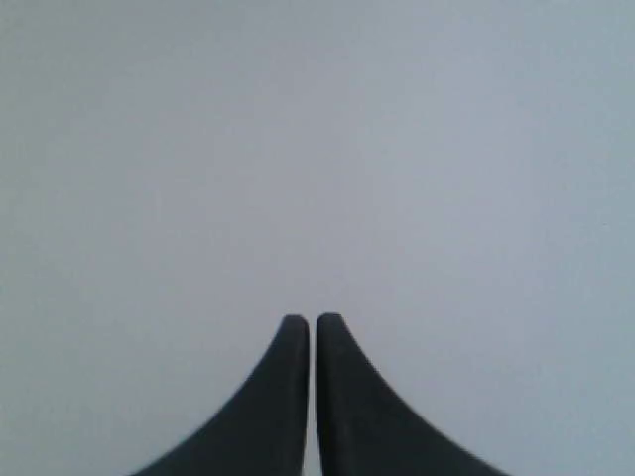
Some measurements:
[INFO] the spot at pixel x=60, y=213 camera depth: 33.8 cm
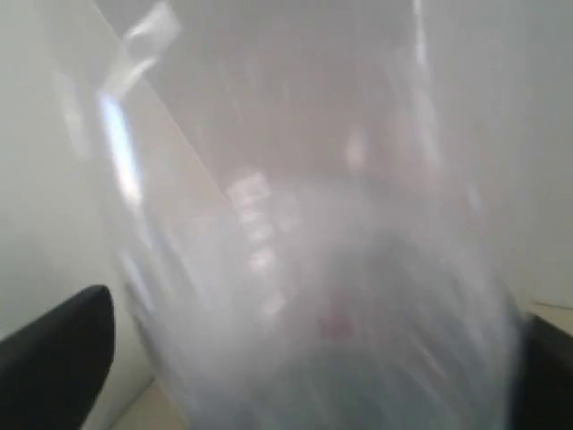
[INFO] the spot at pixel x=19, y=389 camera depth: 8.4 cm
